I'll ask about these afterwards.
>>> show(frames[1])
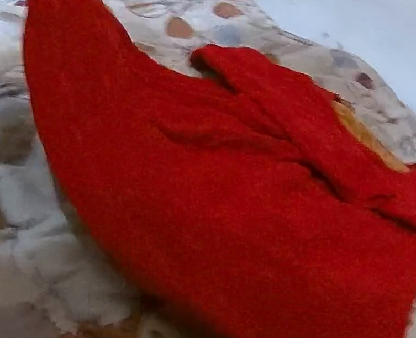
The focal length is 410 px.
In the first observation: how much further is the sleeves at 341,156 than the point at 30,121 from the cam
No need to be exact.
14 centimetres
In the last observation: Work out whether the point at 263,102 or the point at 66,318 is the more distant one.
The point at 263,102
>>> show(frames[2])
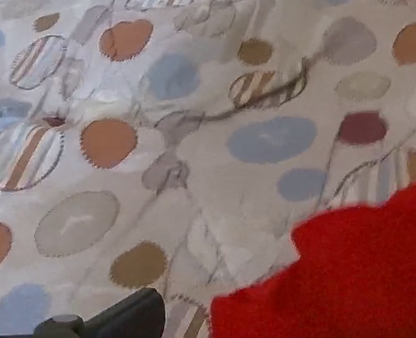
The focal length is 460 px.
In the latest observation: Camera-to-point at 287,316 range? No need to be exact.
21 centimetres
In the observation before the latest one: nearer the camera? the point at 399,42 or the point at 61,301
The point at 61,301
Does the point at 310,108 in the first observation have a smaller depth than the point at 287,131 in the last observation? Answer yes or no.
No
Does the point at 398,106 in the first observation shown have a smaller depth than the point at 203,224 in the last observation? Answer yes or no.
No
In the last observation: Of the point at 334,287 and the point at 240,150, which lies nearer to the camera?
The point at 334,287
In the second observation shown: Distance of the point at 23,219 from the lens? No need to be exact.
35 centimetres
